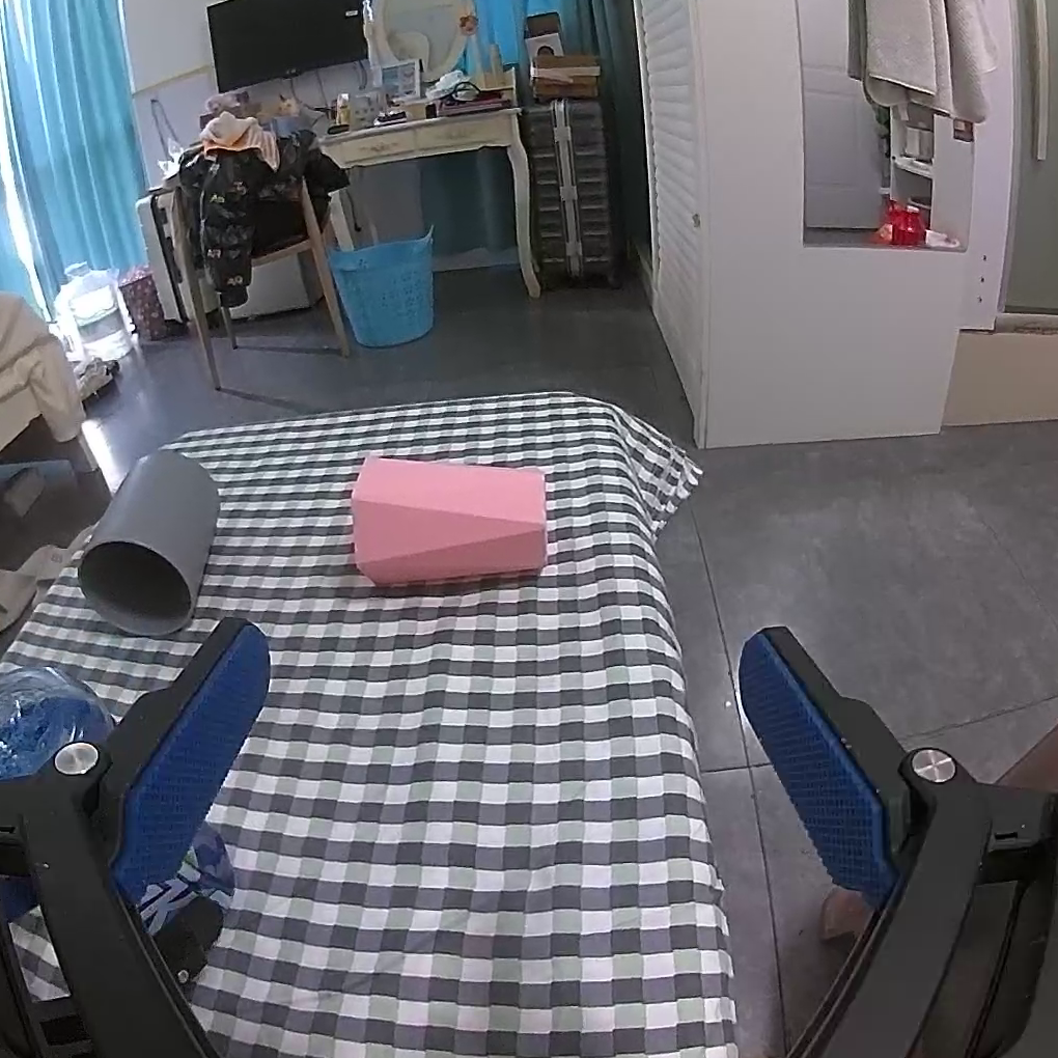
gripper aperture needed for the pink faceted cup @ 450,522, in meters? roughly 0.063 m
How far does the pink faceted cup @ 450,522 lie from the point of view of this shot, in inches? roughly 12.4 in
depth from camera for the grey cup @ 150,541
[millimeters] roughly 300 mm
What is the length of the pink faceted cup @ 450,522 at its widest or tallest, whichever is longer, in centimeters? roughly 9.8 cm
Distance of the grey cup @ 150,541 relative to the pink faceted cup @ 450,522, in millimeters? roughly 162 mm
